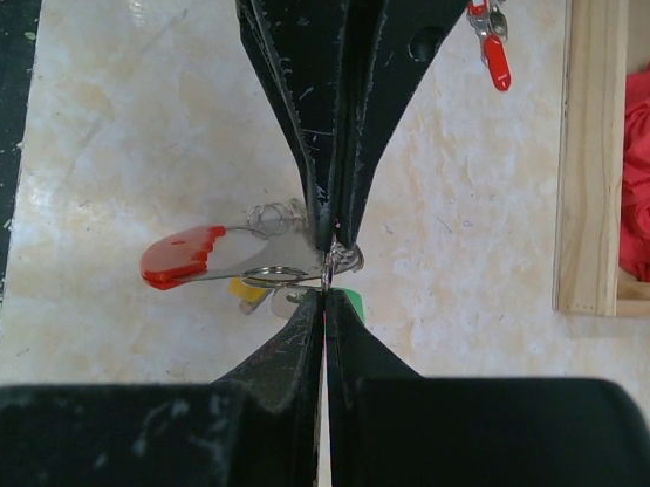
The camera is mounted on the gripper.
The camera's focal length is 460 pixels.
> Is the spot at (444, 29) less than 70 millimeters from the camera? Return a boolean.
false
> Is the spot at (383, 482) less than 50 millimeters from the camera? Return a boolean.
true
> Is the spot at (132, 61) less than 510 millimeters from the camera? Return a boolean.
true
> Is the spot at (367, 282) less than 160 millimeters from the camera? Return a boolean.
false
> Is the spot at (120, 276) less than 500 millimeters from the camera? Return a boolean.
true
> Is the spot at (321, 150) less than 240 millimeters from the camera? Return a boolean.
true
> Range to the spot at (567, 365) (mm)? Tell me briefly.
Somewhere near 442 millimeters.
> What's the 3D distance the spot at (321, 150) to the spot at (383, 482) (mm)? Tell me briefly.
Straight line: 96 millimeters.
